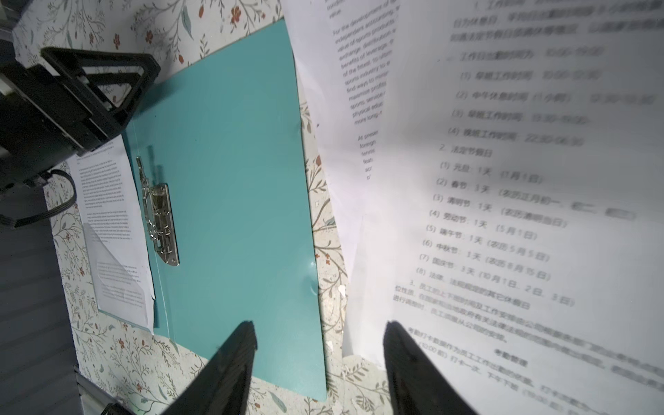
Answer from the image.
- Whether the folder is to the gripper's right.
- no
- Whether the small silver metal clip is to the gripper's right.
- no
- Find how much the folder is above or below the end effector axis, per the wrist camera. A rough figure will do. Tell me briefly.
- Should be 38 mm up.
